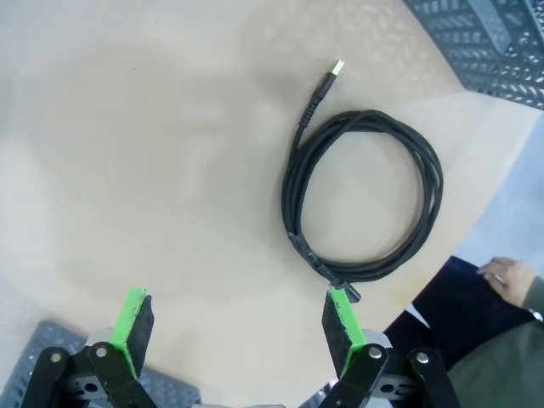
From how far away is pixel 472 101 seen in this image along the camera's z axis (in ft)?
0.856

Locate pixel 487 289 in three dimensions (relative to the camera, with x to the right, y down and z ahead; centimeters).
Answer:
(41.9, 15.1, 49.1)

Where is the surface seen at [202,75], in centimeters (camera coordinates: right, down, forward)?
(-5.0, -9.7, 20.1)

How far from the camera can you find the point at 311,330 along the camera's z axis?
310 millimetres

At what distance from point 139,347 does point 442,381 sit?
0.349 feet

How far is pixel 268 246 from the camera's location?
0.261 m

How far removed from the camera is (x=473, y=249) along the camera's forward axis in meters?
1.440

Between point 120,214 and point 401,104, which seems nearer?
point 120,214

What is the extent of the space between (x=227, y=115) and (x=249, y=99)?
20 millimetres

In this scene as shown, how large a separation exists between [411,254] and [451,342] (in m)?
0.338

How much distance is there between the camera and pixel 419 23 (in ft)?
0.724

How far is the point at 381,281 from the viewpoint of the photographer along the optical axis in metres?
0.309

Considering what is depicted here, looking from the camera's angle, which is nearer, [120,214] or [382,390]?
[382,390]

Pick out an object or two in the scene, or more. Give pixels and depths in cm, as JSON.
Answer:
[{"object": "coil", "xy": [290, 208], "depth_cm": 23.8}]

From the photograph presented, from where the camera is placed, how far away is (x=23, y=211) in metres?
0.196

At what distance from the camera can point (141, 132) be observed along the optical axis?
204 mm

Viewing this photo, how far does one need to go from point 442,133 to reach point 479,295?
405mm

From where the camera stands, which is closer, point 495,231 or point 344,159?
point 344,159
